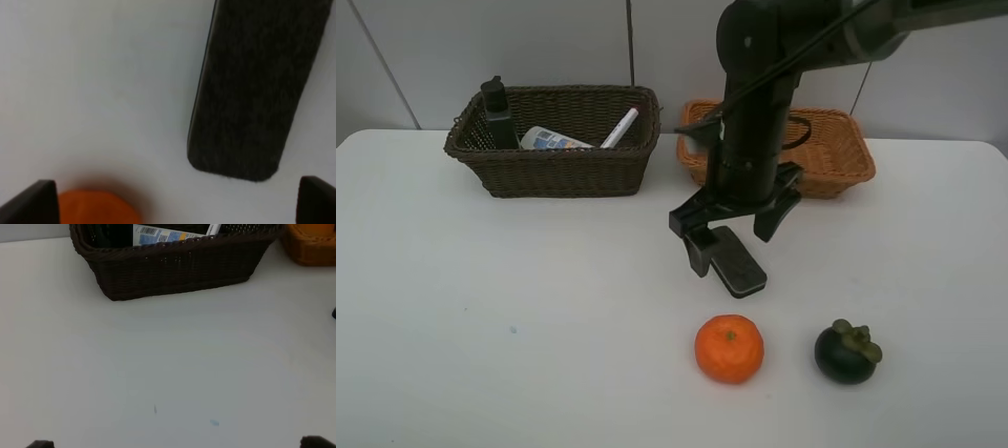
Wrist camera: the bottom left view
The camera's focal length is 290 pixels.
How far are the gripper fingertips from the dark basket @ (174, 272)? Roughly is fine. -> I'd put it at 38 cm.
